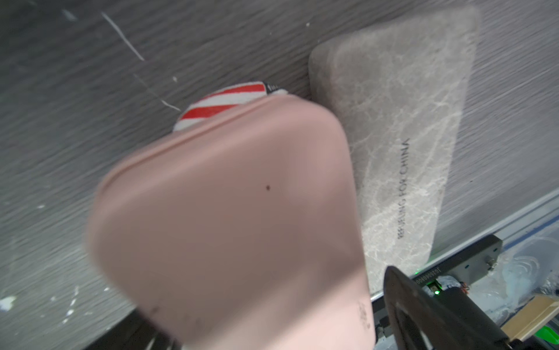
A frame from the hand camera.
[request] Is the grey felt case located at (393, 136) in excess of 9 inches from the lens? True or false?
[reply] False
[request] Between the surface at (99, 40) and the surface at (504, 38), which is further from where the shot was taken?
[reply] The surface at (504, 38)
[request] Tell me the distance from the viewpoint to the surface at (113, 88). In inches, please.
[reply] 3.1 inches
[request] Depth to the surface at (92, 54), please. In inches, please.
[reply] 2.9 inches
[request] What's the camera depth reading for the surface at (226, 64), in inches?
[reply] 3.5 inches
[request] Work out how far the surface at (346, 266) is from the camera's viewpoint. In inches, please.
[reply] 2.9 inches
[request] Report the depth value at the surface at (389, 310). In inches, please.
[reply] 3.5 inches
